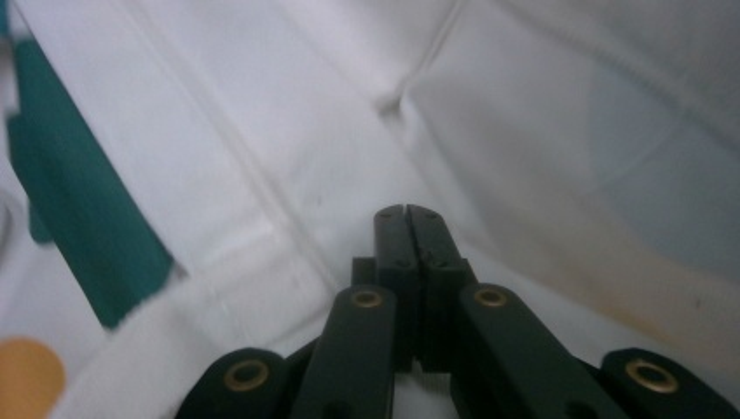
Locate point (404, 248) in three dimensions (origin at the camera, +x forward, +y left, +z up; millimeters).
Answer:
(83, -8, -9)

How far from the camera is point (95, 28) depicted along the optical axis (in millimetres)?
192

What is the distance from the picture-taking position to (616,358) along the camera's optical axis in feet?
0.182

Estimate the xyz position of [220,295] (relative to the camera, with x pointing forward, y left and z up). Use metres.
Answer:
(0.142, 0.056, -0.033)

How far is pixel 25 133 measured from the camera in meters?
0.180

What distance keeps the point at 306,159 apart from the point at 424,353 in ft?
0.334

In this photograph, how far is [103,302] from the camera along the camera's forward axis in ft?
0.543

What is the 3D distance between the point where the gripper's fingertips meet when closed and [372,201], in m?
0.035

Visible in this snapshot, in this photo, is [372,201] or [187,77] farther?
[187,77]

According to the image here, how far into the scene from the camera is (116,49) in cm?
18.7

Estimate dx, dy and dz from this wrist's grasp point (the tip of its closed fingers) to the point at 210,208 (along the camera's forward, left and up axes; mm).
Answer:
(47, 76, 7)

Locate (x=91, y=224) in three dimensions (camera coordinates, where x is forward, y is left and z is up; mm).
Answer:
(170, 126, -7)

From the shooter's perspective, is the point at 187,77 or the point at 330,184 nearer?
the point at 330,184

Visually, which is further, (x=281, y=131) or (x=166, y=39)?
(x=166, y=39)

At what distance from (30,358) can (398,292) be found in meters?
0.201

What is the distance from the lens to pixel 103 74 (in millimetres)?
183

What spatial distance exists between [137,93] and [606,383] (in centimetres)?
20.7

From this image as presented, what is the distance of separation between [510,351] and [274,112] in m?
0.142

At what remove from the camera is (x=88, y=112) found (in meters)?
0.176

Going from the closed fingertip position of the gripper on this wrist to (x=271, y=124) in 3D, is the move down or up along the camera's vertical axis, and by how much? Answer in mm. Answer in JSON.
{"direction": "up", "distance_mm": 43}

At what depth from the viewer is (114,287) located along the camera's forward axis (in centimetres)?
16.6

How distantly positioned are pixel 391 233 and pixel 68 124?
0.180 metres

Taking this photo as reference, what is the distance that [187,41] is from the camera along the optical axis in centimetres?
18.5

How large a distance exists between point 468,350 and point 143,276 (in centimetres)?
15.2

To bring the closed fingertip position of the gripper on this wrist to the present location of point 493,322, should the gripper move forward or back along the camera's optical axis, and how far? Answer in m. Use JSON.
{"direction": "back", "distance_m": 0.052}
